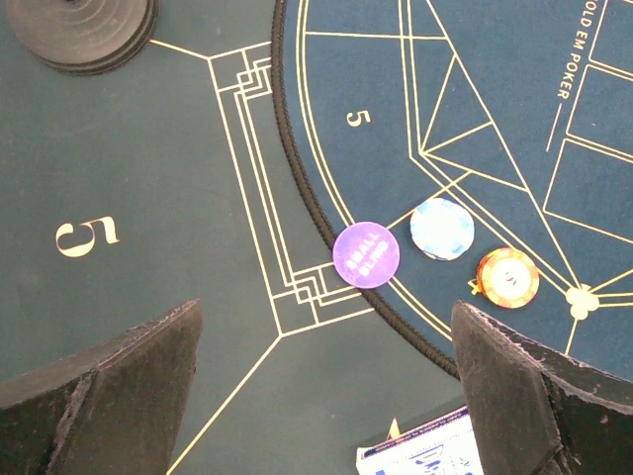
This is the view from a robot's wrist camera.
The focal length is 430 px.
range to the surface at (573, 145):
30.4 centimetres
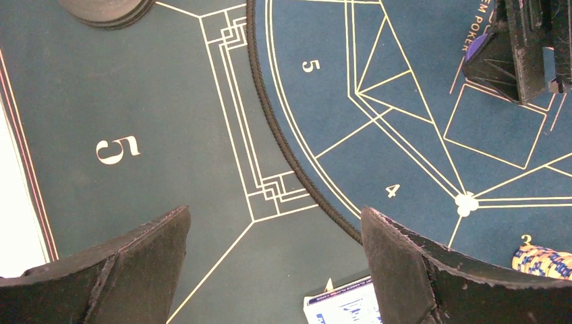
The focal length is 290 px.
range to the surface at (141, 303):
9.7 centimetres
